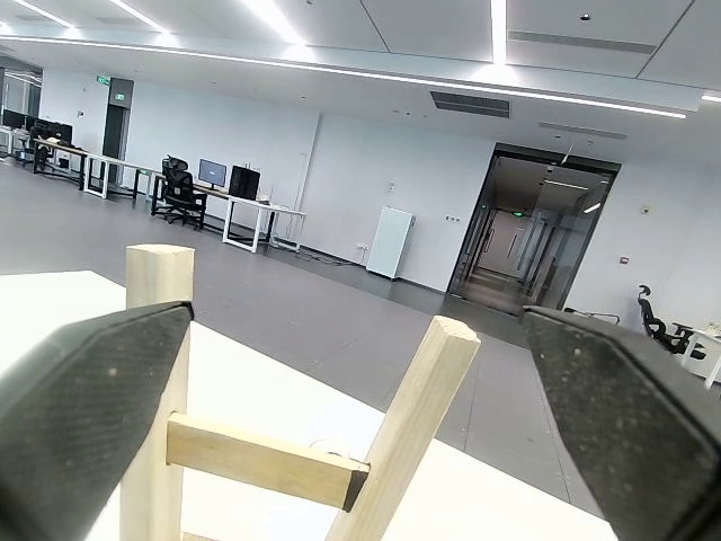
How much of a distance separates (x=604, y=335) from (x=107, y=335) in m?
0.093

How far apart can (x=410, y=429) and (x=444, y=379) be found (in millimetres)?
33

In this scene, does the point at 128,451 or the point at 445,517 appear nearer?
the point at 128,451

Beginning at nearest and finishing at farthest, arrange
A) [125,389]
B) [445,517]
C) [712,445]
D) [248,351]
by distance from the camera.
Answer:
[712,445] → [125,389] → [445,517] → [248,351]

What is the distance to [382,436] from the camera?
19.9 cm

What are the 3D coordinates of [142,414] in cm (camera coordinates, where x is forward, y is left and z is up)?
(7.3, 4.6, -2.7)

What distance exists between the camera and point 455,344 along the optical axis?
0.172 m

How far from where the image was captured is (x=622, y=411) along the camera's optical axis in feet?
0.198

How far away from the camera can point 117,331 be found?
6.5cm

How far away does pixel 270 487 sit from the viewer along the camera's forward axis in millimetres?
191

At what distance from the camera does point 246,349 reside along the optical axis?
0.581m

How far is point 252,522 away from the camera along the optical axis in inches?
11.44

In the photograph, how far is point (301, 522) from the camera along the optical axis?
30.2 cm

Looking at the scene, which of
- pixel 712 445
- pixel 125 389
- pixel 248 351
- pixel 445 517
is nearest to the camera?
pixel 712 445

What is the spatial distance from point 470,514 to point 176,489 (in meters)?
0.298

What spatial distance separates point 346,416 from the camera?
473 millimetres

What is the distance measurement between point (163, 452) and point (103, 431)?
157 millimetres

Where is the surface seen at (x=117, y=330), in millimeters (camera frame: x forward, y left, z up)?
(65, 46, -8)

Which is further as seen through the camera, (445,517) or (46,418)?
(445,517)

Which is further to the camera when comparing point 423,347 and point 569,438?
point 423,347

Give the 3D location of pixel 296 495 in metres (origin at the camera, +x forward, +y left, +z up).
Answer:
(0.192, 0.035, -0.115)

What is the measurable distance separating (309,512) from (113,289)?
0.613 meters

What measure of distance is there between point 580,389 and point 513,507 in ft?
1.340
